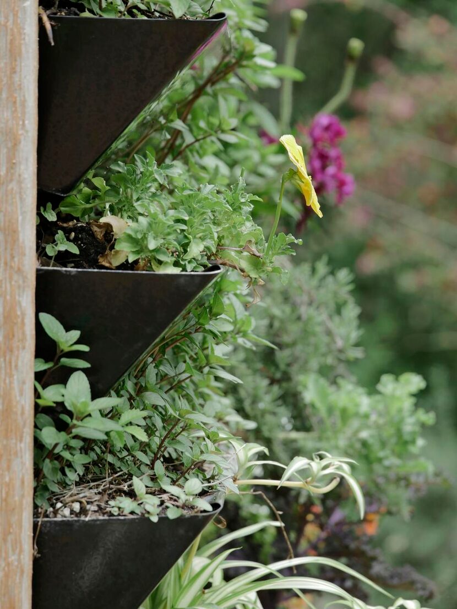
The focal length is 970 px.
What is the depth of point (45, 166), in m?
0.616
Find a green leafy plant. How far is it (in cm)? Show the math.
Position in the image: (178, 221)
Opposite edges: (66, 198), (293, 252)
Size in the image = √((293 - 66)² + (252 - 198)²) = 233 px
Real size ≈ 15.5 cm
Depth = focal length · real size / size in the image = 970 · 15.5 / 233 = 64.5 cm
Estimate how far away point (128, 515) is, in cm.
60.9
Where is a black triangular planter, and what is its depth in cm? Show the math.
Position in the image: (103, 84)
Opposite edges: (38, 183), (218, 13)
Size in the image = √((218 - 38)² + (183 - 13)²) = 248 px
Real size ≈ 15.4 cm
Depth = focal length · real size / size in the image = 970 · 15.4 / 248 = 60.2 cm
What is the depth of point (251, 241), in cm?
65.5
